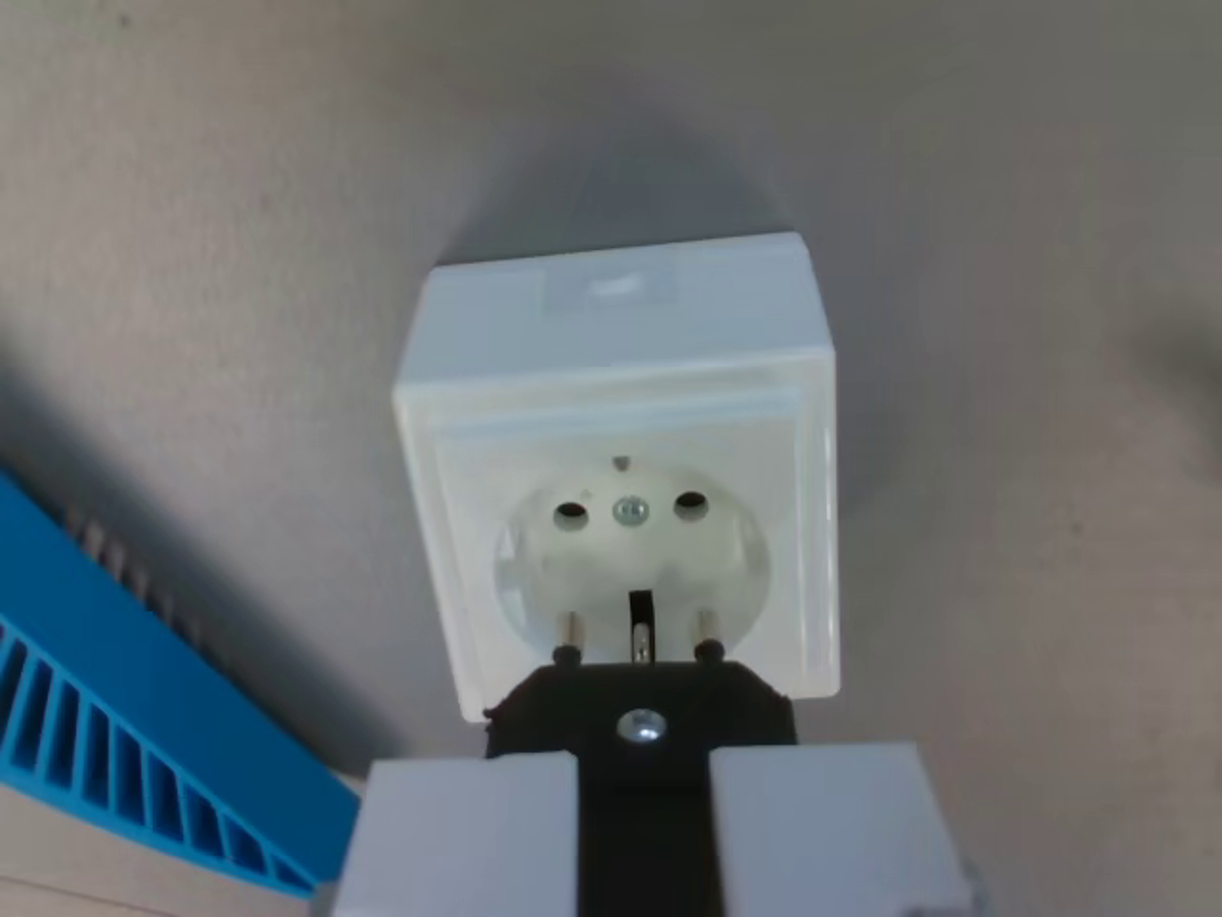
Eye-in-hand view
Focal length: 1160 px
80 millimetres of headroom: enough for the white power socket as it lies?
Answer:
Yes
